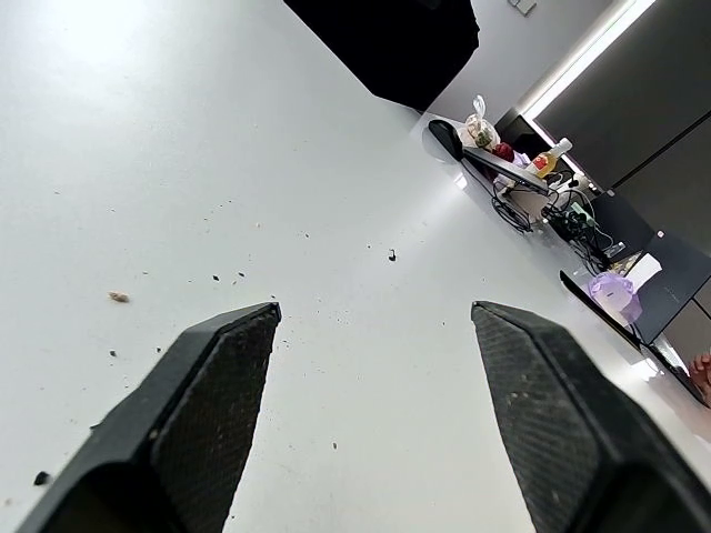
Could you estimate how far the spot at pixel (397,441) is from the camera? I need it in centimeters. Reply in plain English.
15.1 cm, roughly.
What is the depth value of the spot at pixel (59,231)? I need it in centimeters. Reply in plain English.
Roughly 11.7 cm.
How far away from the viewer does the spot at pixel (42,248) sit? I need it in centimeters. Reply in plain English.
11.0 cm or so.
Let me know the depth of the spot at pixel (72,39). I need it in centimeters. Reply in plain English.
The depth is 17.7 cm.
